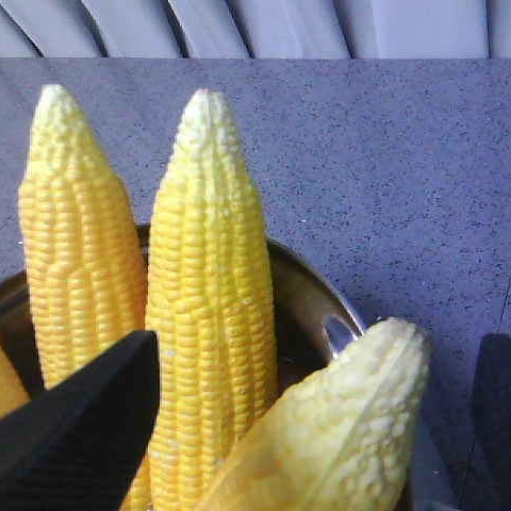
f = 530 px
Reading the image from its right edge, does the cob come later than the corn?
no
Which edge of the image, right or left, should be trimmed inward to remove the cob while keeping the corn?
right
Which of the cob or the corn survives longer if the picture is cropped upward from its bottom?
the corn
In a camera coordinate system whose z axis points into the scene, would the cob sit at a higher z than the corn?
no
Which of the cob or the corn would a wiper moving downward from the image's top border reach sooner?
the corn
